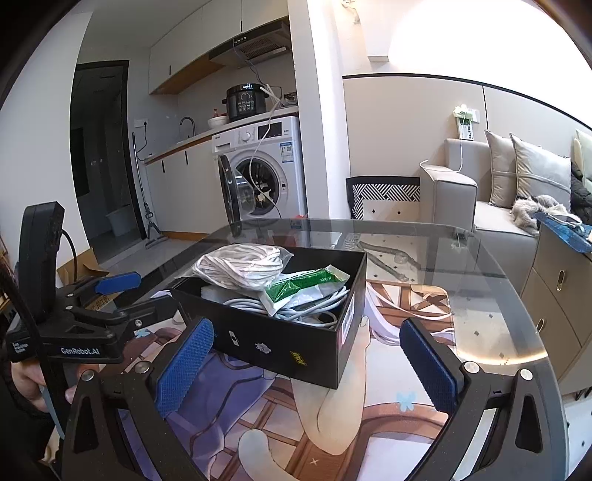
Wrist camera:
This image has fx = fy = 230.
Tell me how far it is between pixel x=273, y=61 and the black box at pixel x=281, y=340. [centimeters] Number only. 208.3
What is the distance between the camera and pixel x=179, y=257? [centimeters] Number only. 48.3
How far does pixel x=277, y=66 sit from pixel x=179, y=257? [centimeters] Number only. 179.1
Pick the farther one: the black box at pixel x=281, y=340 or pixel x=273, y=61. pixel x=273, y=61
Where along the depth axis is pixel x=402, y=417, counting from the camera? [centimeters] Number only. 13.4
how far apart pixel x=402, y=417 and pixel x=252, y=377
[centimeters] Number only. 13.8
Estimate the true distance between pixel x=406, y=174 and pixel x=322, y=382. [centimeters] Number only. 159.2
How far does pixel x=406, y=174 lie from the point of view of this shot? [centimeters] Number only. 143.0
